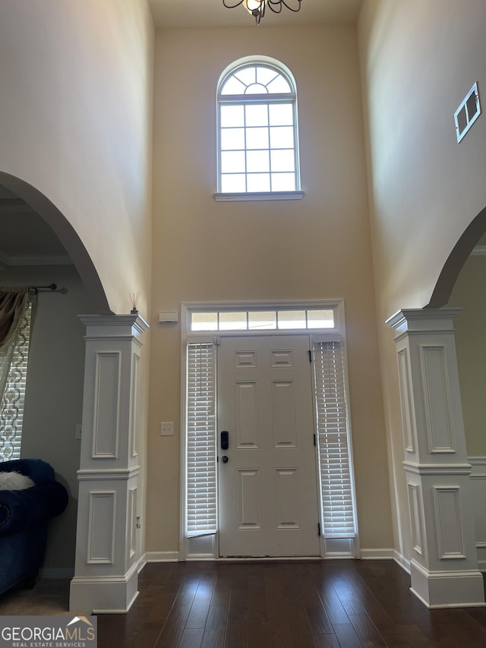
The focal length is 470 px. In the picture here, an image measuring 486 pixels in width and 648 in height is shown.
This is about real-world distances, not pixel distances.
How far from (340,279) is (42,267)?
9.60ft

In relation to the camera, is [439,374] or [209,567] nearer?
[439,374]

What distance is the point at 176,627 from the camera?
2928 millimetres

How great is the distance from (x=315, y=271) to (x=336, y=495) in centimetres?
221

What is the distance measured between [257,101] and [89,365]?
3.73m

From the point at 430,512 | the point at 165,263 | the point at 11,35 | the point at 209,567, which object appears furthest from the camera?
the point at 165,263

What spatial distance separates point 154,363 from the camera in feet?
15.6

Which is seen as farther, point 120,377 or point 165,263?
point 165,263

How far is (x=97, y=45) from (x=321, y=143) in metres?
2.61

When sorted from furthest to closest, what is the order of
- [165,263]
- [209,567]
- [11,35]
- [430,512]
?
1. [165,263]
2. [209,567]
3. [430,512]
4. [11,35]

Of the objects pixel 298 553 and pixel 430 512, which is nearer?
pixel 430 512

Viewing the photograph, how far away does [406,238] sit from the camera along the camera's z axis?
390 cm

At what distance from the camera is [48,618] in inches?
115

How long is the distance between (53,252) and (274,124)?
9.47ft

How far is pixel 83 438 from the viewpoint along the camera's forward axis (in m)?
3.42

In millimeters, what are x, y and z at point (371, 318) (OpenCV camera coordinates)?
(1306, -54, 4789)

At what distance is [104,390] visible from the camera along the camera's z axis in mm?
3477

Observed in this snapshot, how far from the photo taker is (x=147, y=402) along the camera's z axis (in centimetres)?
463

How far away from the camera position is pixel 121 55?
404 cm

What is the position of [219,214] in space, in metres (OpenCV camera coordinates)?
(-0.25, -1.17, 5.04)

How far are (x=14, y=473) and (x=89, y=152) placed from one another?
247 centimetres

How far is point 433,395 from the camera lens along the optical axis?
11.4 ft

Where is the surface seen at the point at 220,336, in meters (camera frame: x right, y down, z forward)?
(-0.23, 0.12, 4.75)
